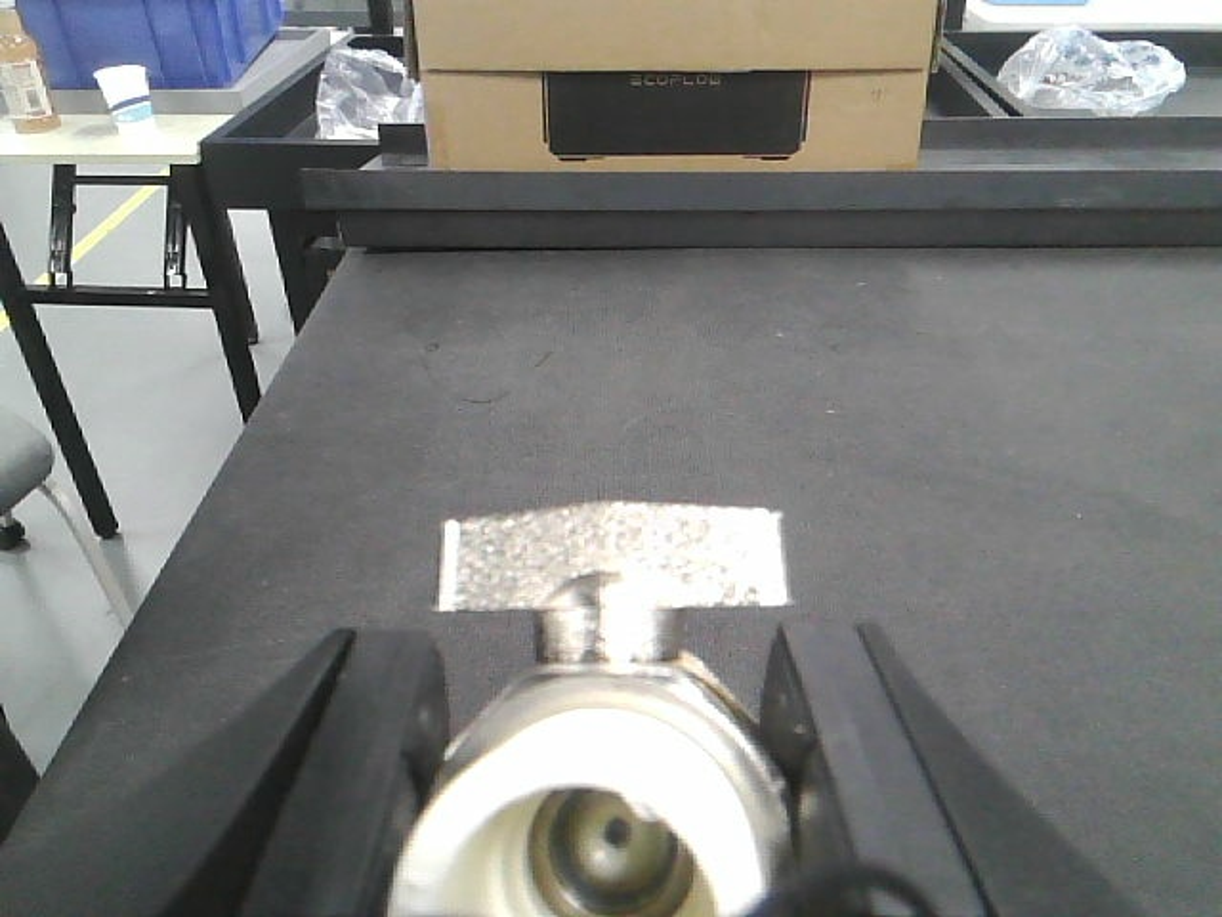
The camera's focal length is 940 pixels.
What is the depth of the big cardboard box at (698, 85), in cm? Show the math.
Real size ≈ 45.4 cm
Opposite edges: (424, 85), (925, 85)
Size in the image = 925 − 424 = 501 px
Depth = focal length × real size / size in the image = 940 × 45.4 / 501 = 85.2 cm
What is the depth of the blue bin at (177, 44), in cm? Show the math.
Real size ≈ 36.7 cm
Opposite edges: (41, 44), (264, 44)
Size in the image = 264 − 41 = 223 px
Depth = focal length × real size / size in the image = 940 × 36.7 / 223 = 154.7 cm
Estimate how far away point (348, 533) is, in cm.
58.2
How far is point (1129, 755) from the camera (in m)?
0.440
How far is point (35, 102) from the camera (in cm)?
139.4
